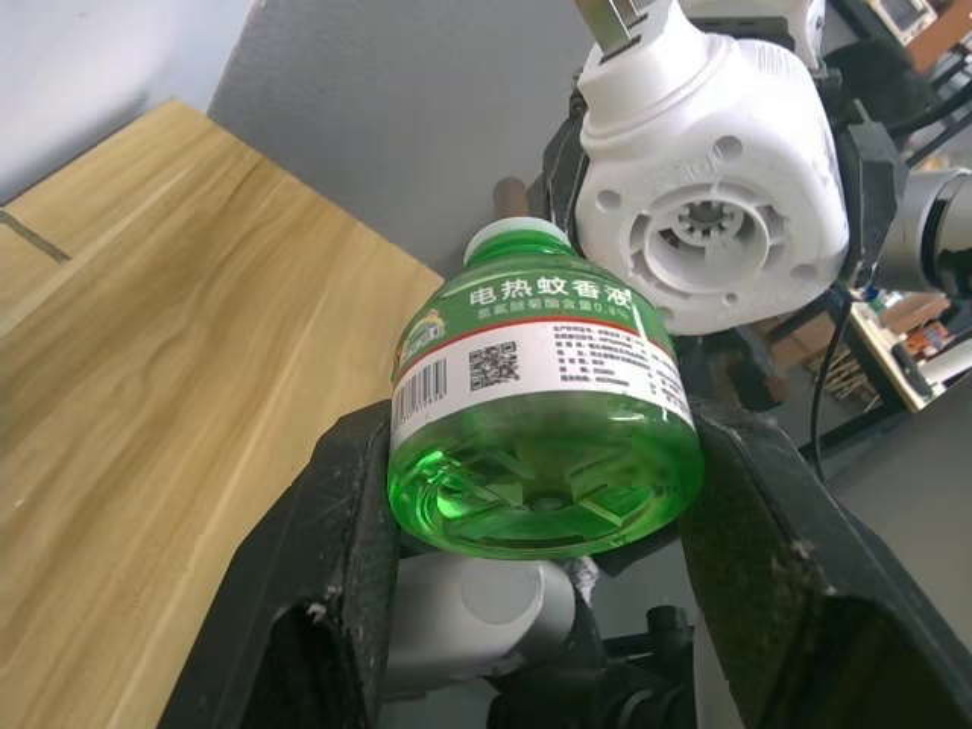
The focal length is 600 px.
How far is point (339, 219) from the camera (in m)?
0.56
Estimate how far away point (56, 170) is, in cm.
43.4
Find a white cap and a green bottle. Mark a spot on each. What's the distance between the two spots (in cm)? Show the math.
White cap: at (511, 224), depth ≈ 10.3 cm
Green bottle: at (544, 444), depth ≈ 7.1 cm
Difference in the image plane ≈ 3.3 cm
Depth difference = 10.3 - 7.1 = 3.2 cm
Total distance = √(difference in the image plane² + depth difference²) = √(3.3² + 3.2²) = 4.6 cm
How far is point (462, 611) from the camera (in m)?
0.43
